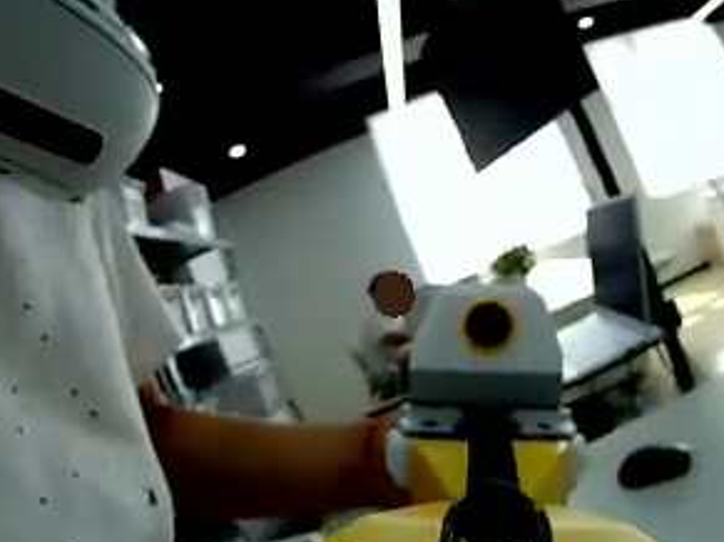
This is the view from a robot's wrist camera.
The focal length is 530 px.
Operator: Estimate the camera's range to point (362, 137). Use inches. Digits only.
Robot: 178.7
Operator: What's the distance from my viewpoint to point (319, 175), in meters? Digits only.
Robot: 4.574
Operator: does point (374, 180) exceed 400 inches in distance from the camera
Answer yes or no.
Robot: no
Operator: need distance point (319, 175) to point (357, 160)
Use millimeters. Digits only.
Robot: 352
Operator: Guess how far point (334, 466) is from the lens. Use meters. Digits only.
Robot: 0.388
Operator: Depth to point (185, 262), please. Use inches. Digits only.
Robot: 126.0
